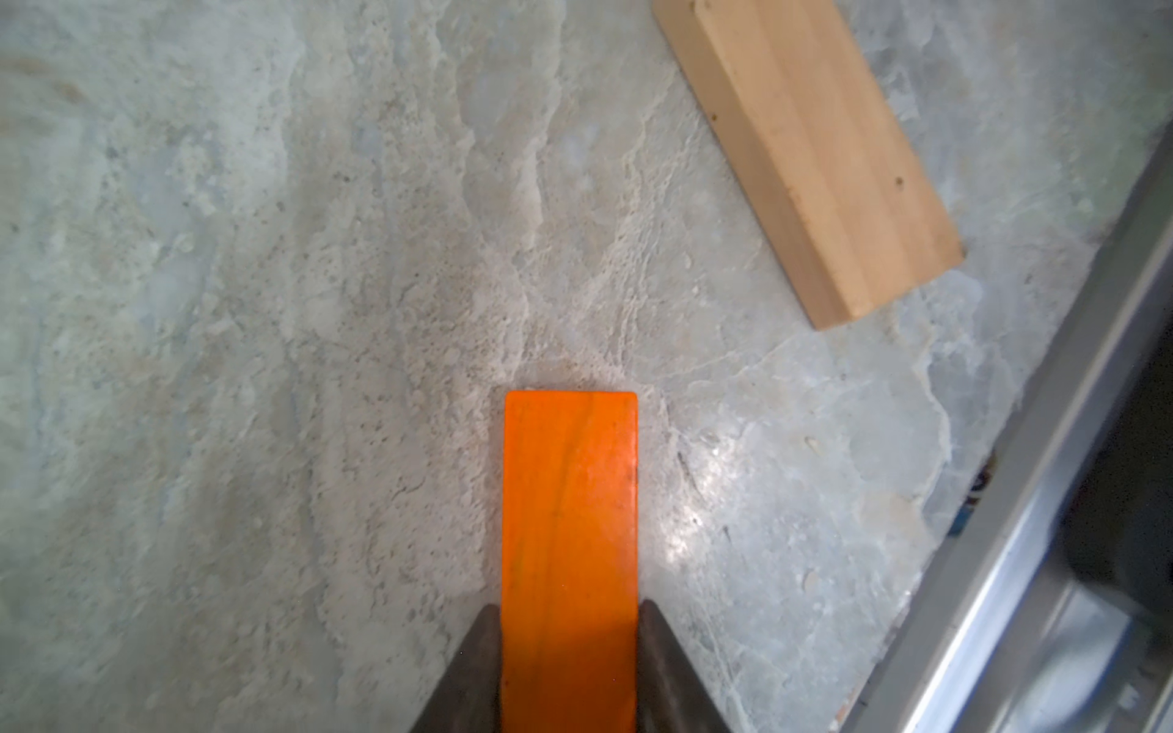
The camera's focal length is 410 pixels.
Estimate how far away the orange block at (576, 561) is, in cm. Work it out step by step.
Actual size: about 2.8 cm
Edge pixels: (503, 561), (636, 561)
Size in pixels = 636 - 503 = 133 px
Distance from the camera = focal length * actual size / size in pixels = 410 * 2.8 / 133 = 8.6 cm
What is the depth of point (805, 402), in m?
0.104
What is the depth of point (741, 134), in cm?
9.9
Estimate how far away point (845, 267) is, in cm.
9.3
